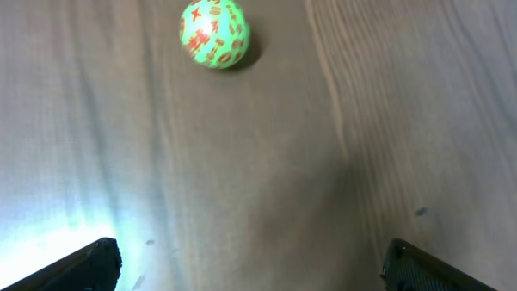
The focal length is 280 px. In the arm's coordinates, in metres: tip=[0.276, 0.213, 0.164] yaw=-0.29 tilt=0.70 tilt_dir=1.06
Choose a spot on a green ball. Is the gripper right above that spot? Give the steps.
Green ball: at (215, 31)
Spot straight below the gripper: (211, 232)
Error right in the picture ≈ -0.007 m
Error up in the picture ≈ 0.173 m
Picture right, in the arm's axes = (cos(yaw), sin(yaw)) = (cos(-0.29), sin(-0.29)) = (0.958, -0.286)
Picture up, in the arm's axes = (-sin(yaw), cos(yaw)) = (0.286, 0.958)
Move = error right × picture right + error up × picture up = -0.007 × (0.958, -0.286) + 0.173 × (0.286, 0.958) = (0.043, 0.168) m
Goal = tip + move = (0.276, 0.213) + (0.043, 0.168) = (0.319, 0.381) m
Distance to move = √(0.043² + 0.168²) = 0.173 m
Lined up (within 0.02 m)? 0.173 ≥ 0.02, so no
